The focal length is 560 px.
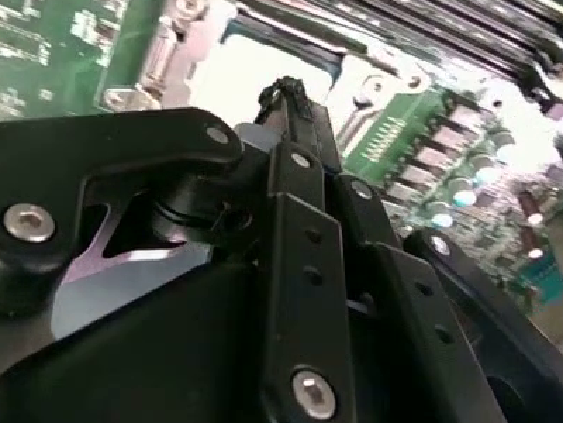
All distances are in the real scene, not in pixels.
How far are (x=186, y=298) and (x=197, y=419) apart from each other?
0.061 feet

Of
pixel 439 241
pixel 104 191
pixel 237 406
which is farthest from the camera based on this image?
pixel 439 241

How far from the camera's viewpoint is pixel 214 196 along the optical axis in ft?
0.36

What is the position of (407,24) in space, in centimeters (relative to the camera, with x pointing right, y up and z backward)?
(4.1, 6.1, -18.0)

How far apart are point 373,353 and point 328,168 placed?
0.05m

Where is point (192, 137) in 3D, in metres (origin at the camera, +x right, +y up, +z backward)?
(-0.017, 0.014, -0.106)

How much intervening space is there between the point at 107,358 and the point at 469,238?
219mm

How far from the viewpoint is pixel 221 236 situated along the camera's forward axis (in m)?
0.11

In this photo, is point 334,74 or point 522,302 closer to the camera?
point 334,74

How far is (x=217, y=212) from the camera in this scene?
111 mm

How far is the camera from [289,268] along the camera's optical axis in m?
0.08

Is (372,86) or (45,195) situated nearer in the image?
(45,195)

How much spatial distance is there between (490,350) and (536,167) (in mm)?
142

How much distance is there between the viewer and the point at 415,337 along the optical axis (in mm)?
83

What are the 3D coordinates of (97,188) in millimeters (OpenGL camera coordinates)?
(-29, 4, -88)

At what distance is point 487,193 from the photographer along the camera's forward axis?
0.777ft

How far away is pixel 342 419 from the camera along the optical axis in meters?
0.07

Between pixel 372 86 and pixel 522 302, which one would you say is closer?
pixel 372 86

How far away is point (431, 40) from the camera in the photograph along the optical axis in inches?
7.26

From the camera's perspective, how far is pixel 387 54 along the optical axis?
0.619ft

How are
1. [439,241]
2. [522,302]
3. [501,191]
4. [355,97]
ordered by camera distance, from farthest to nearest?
[522,302]
[501,191]
[355,97]
[439,241]

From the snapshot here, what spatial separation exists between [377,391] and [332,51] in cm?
13.2

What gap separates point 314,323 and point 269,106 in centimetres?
9.2
